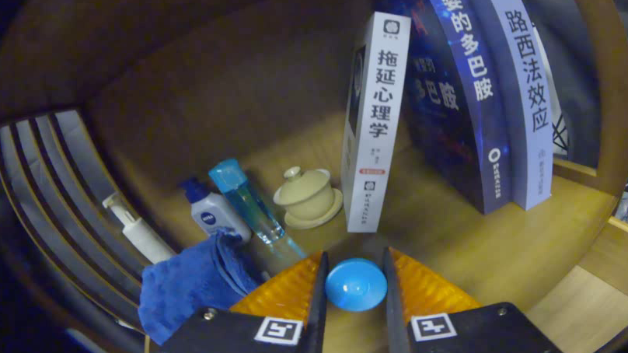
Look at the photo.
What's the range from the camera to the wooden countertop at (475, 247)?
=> 184 millimeters.
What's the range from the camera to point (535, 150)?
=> 145 millimeters.
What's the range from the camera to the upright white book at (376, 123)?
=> 209 millimeters.
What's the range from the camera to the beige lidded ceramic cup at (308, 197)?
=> 294 millimeters.
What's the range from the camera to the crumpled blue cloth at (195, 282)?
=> 207 millimeters.
